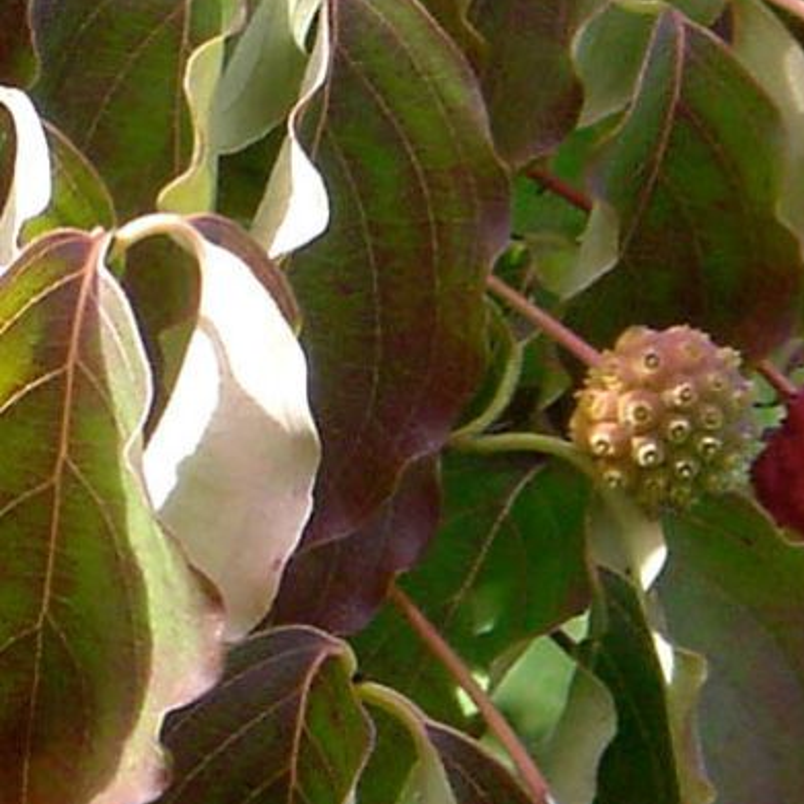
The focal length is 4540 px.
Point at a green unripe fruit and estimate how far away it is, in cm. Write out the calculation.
Position in the image: (667, 418)
Edges: (587, 375), (749, 461)
Span in the image = √((749 - 587)² + (461 - 375)²) = 183 px
True span ≈ 1.8 cm
Distance from the camera = focal length × true span / span in the image = 4540 × 1.8 / 183 = 44.7 cm
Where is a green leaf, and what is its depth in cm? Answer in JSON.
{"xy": [385, 274], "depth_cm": 43.2}
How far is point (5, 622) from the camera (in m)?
0.40
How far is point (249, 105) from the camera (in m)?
0.45
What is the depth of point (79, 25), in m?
0.44
